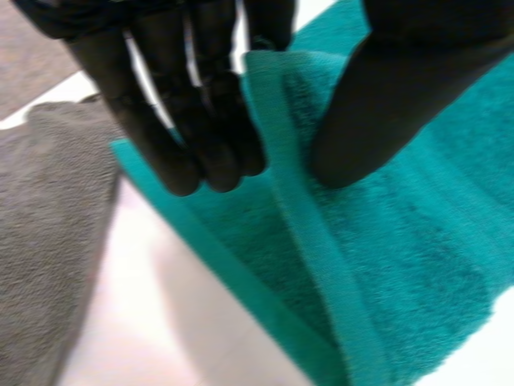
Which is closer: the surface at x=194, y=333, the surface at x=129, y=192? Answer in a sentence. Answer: Of the surface at x=194, y=333 and the surface at x=129, y=192, the camera is closer to the surface at x=194, y=333.
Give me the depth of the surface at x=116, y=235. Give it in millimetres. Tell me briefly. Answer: The depth of the surface at x=116, y=235 is 219 millimeters.
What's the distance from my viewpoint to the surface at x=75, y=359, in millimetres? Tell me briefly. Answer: The depth of the surface at x=75, y=359 is 173 millimeters.
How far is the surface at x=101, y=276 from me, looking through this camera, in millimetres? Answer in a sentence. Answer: From the viewpoint of this photo, the surface at x=101, y=276 is 201 millimeters away.
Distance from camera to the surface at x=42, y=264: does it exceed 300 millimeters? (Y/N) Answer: N
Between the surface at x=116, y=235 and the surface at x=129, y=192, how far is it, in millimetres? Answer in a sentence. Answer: Measured point to point, the surface at x=129, y=192 and the surface at x=116, y=235 are 37 millimeters apart.
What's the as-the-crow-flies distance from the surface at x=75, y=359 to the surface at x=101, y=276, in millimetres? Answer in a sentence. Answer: Taking depth into account, the surface at x=75, y=359 and the surface at x=101, y=276 are 48 millimeters apart.
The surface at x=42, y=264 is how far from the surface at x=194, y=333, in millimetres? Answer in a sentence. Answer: The direct distance between the surface at x=194, y=333 and the surface at x=42, y=264 works out to 105 millimeters.
